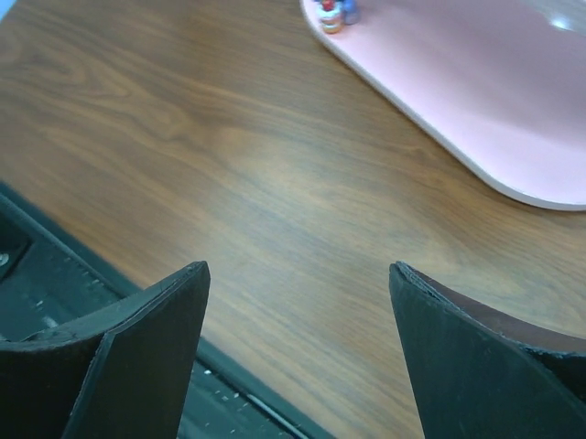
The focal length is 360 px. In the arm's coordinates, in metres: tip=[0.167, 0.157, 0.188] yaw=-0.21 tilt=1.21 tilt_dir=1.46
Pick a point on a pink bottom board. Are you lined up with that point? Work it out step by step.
Pink bottom board: pixel (482, 72)
Where the gripper would land if lowered straight down: (352, 309)
Error right in the image ≈ 0.128 m
Error up in the image ≈ 0.197 m
Image right, in the arm's axes = (cos(yaw), sin(yaw)) = (cos(-0.21), sin(-0.21)) = (0.978, -0.208)
Image up, in the arm's axes = (-sin(yaw), cos(yaw)) = (0.208, 0.978)
Move = error right × image right + error up × image up = 0.128 × (0.978, -0.208) + 0.197 × (0.208, 0.978) = (0.166, 0.166) m
New position = tip + move = (0.167, 0.157) + (0.166, 0.166) = (0.333, 0.323) m
Length of the move = √(0.166² + 0.166²) = 0.235 m
Lined up (within 0.02 m)? 0.235 ≥ 0.02, so no
